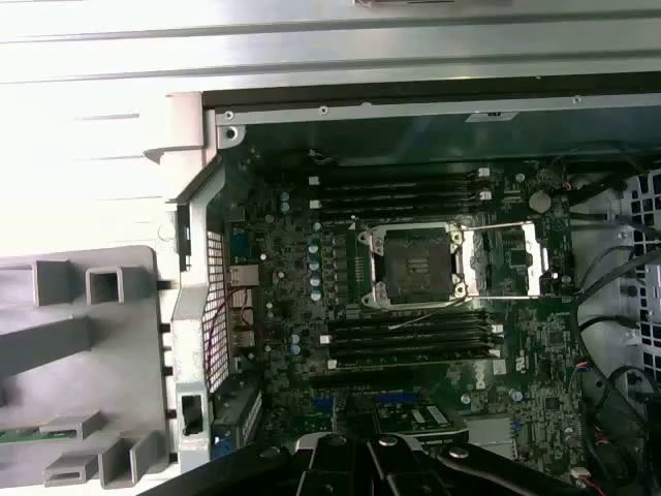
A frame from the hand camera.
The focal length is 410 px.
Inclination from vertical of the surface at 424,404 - 2°
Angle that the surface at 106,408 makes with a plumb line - 88°
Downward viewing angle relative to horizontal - 87°
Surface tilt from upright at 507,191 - 90°
